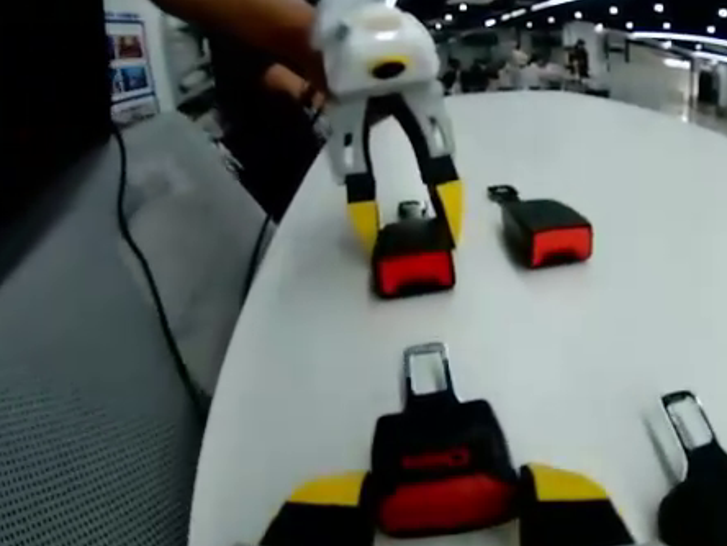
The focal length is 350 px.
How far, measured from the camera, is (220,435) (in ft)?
0.54

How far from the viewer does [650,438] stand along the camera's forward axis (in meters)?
0.10

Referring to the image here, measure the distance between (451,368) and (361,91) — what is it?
0.598ft

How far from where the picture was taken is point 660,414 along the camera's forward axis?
10.2 centimetres

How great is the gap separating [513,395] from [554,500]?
76 mm

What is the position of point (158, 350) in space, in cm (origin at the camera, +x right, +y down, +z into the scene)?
(-14.0, 4.4, 19.9)

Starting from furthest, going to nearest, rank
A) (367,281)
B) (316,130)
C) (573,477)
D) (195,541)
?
(316,130) → (367,281) → (195,541) → (573,477)

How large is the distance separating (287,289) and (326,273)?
3.4cm

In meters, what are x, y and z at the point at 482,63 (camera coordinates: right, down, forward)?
(1.692, -3.489, 4.654)

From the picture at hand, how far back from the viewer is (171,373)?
0.654 ft

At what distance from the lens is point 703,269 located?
167 millimetres

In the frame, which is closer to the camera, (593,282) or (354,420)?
(354,420)

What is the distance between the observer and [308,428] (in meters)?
0.15

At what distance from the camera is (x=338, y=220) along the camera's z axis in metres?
0.36

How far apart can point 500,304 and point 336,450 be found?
0.410ft

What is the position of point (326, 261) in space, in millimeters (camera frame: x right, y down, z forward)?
(-31, -10, 289)

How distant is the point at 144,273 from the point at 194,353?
0.227 feet

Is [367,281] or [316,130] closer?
[367,281]

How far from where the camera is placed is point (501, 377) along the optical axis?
150 millimetres

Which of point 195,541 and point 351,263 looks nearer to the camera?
point 195,541

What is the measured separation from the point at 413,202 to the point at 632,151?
412 millimetres

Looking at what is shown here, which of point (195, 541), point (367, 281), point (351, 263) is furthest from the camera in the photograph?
point (351, 263)

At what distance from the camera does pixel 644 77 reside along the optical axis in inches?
42.33
